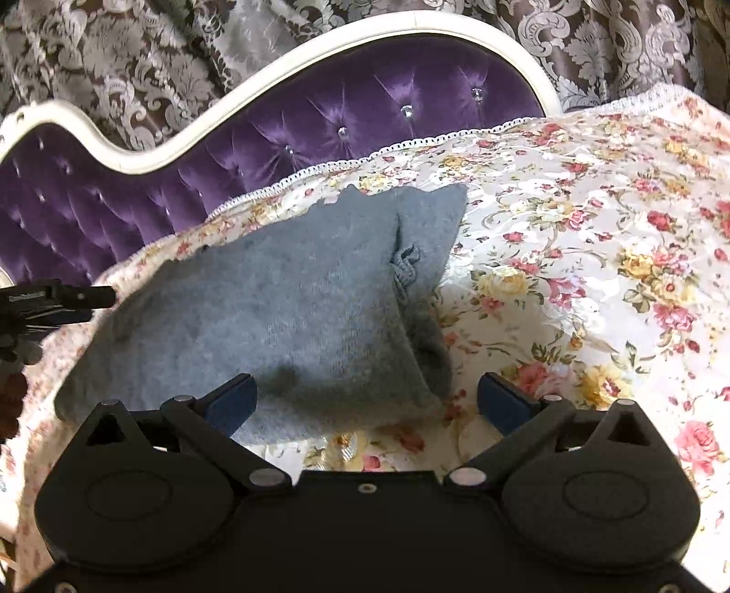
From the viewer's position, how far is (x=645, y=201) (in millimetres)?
178

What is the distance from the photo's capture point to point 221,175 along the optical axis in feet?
1.589

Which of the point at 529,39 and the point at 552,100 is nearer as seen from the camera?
the point at 529,39

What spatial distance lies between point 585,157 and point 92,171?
2.717 feet

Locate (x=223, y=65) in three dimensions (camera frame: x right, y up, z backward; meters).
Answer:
(-0.226, 0.360, -0.397)

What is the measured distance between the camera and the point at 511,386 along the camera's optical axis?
10.4 centimetres

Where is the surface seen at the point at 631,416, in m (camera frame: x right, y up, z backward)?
(0.070, -0.031, -0.067)

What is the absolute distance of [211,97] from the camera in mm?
454

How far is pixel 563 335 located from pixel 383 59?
40.8 centimetres

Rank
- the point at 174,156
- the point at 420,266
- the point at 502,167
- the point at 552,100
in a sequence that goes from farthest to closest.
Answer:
1. the point at 174,156
2. the point at 552,100
3. the point at 502,167
4. the point at 420,266

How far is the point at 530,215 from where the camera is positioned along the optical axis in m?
0.213

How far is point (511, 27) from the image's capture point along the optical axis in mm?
333

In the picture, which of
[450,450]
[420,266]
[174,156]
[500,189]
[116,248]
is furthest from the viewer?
[116,248]

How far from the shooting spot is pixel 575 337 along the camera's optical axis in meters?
0.137

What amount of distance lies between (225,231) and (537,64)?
19.39 inches

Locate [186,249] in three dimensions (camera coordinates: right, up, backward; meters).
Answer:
(-0.252, 0.068, -0.417)

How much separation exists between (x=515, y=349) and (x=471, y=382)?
0.086 feet

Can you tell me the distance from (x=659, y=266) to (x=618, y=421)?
0.134m

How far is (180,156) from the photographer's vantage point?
0.490 meters

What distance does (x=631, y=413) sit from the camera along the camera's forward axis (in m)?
0.068

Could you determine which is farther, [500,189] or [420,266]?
[500,189]

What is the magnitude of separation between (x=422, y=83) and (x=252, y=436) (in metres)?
0.433

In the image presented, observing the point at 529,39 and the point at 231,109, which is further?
the point at 231,109
